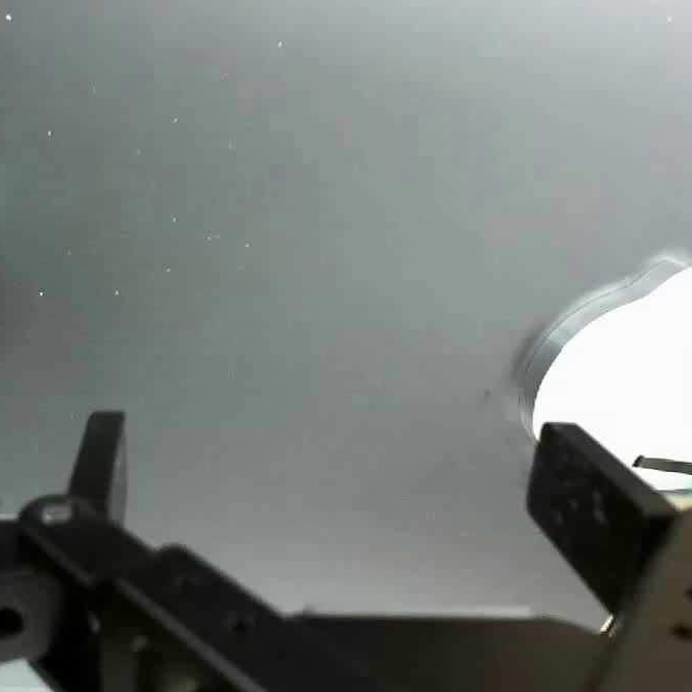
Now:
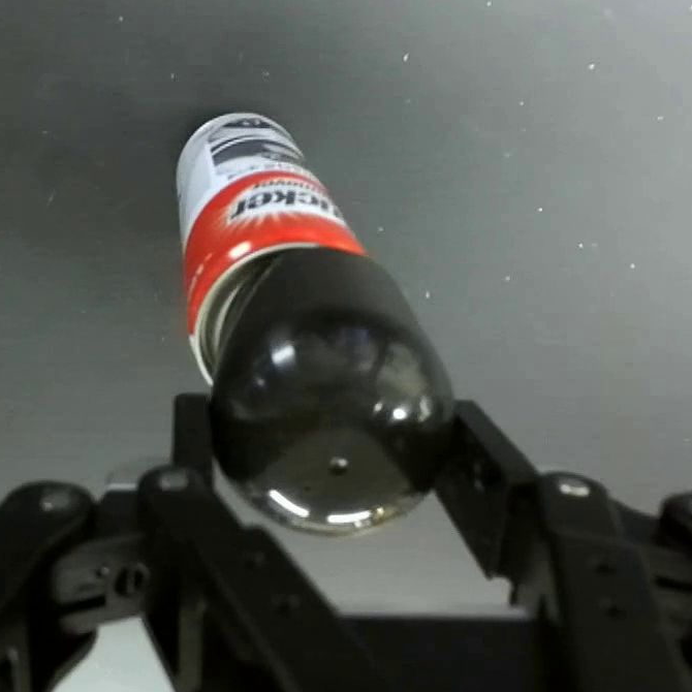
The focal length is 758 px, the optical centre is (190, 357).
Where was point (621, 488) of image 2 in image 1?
[295, 398]
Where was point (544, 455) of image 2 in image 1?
[236, 388]
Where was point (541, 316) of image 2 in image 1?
[201, 290]
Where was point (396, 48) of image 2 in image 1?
[41, 126]
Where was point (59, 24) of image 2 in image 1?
out of view
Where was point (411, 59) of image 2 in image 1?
[54, 132]
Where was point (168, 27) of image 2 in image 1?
out of view
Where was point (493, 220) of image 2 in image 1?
[146, 231]
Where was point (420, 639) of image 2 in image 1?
on the gripper
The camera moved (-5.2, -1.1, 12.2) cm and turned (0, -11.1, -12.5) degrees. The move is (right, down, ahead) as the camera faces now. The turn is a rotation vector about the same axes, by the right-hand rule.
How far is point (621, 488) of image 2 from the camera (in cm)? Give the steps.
Same point in image 1: (295, 398)
Lens distortion: small
Without the rotation = (295, 398) rotated by (0, 11.1, 12.5) degrees = (437, 439)
Shift in x = 437 - 621 = -184 px
Pixels from centre = 437 - 190 = 247 px
Depth = (focal length · move right - pixels from centre · move ahead) / shift = (758 · (-5.2) - 247 · 12.2) / (-184) = (-3941.6 - 3013.4) / (-184) = -6955 / (-184) = 37.8 cm
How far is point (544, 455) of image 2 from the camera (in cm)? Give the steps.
Same point in image 1: (236, 388)
Lens distortion: small
Without the rotation = (236, 388) rotated by (0, 11.1, 12.5) degrees = (378, 415)
Shift in x = 378 - 544 = -166 px
Pixels from centre = 378 - 190 = 188 px
Depth = (focal length · move right - pixels from centre · move ahead) / shift = (758 · (-5.2) - 188 · 12.2) / (-166) = (-3941.6 - 2293.6) / (-166) = -6235.2 / (-166) = 37.6 cm
